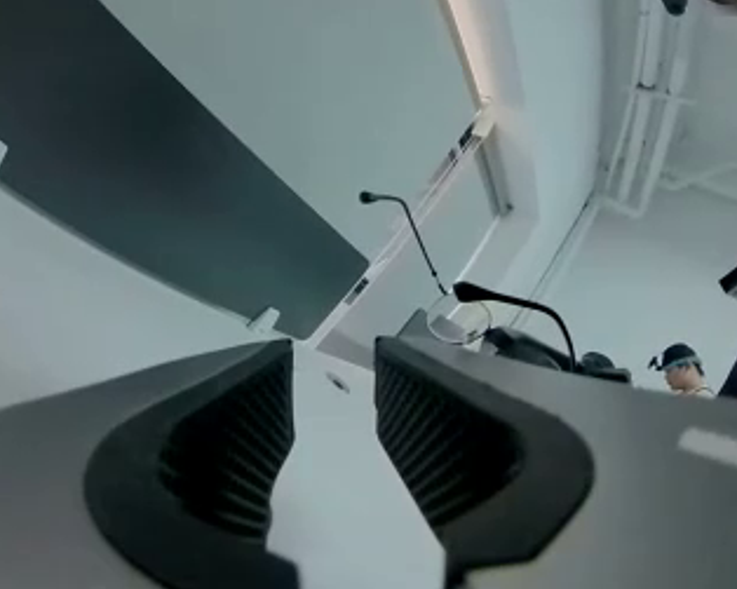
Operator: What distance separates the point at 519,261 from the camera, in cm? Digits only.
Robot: 183.3
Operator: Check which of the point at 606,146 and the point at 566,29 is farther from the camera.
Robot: point at 606,146
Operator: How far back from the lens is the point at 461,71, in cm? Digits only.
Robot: 91.1
